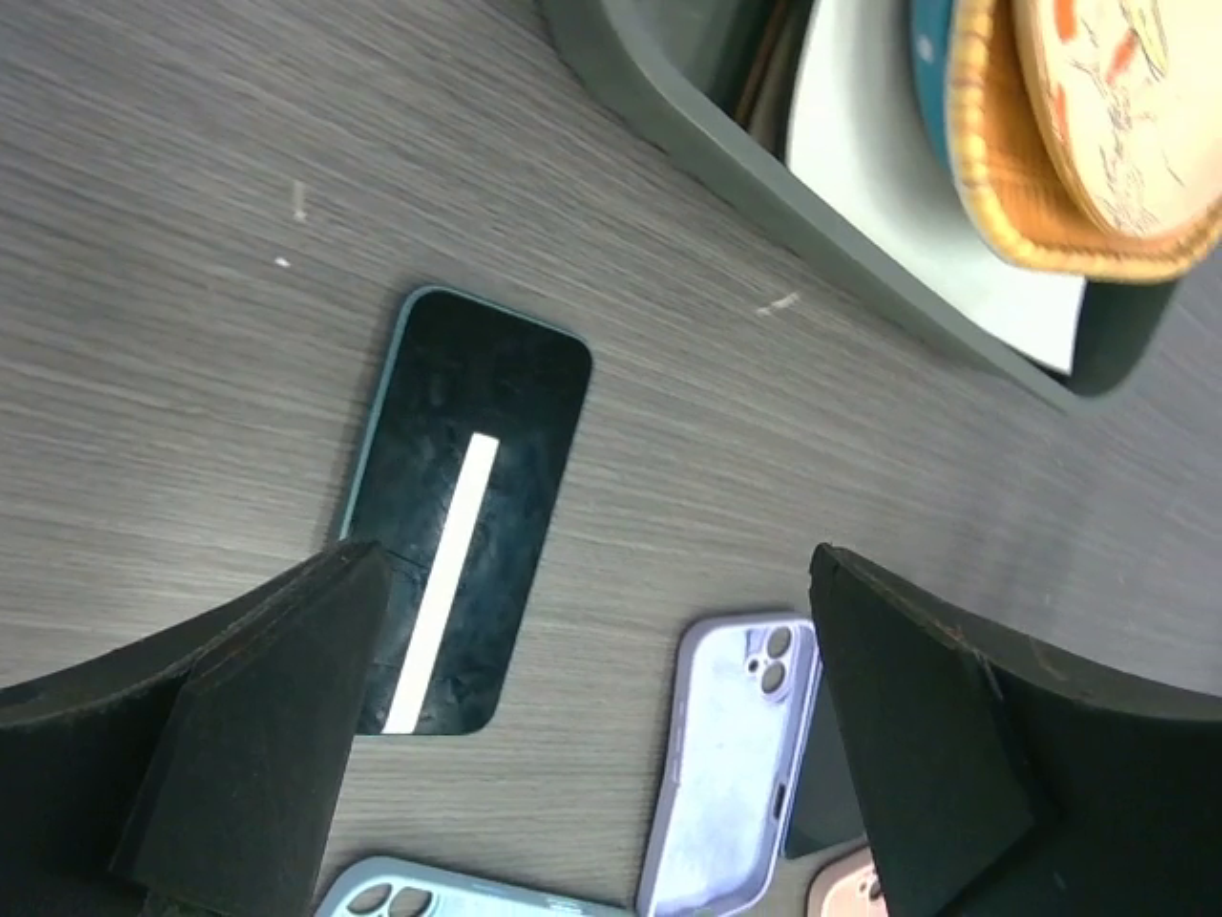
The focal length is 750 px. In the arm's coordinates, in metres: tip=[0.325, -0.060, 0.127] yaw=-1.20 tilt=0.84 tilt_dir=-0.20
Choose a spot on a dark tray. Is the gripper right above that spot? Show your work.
Dark tray: at (669, 115)
Spot straight below the gripper: (427, 464)
Gap right in the picture ≈ 0.058 m
Gap up in the picture ≈ 0.101 m
Picture right, in the arm's axes = (cos(yaw), sin(yaw)) = (cos(-1.20), sin(-1.20)) = (0.362, -0.932)
Picture up, in the arm's axes = (-sin(yaw), cos(yaw)) = (0.932, 0.362)
Move = gap right * picture right + gap up * picture up = 0.058 * (0.362, -0.932) + 0.101 * (0.932, 0.362) = (0.115, -0.017) m
Target = tip + move = (0.325, -0.060) + (0.115, -0.017) = (0.440, -0.077) m
Distance to move = sqrt(0.115^2 + (-0.017)^2) = 0.116 m
Lined up (within 0.02 m)? 0.116 >= 0.02, so no
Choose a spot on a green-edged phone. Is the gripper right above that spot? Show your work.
Green-edged phone: at (468, 535)
Spot straight below the gripper: (427, 464)
Gap right in the picture ≈ 0.014 m
Gap up in the picture ≈ -0.026 m
Picture right, in the arm's axes = (cos(yaw), sin(yaw)) = (cos(-1.20), sin(-1.20)) = (0.362, -0.932)
Picture up, in the arm's axes = (-sin(yaw), cos(yaw)) = (0.932, 0.362)
Move = gap right * picture right + gap up * picture up = 0.014 * (0.362, -0.932) + (-0.026) * (0.932, 0.362) = (-0.019, -0.022) m
Target = tip + move = (0.325, -0.060) + (-0.019, -0.022) = (0.306, -0.082) m
Distance to move = sqrt((-0.019)^2 + (-0.022)^2) = 0.029 m
Lined up (within 0.02 m)? 0.029 >= 0.02, so no
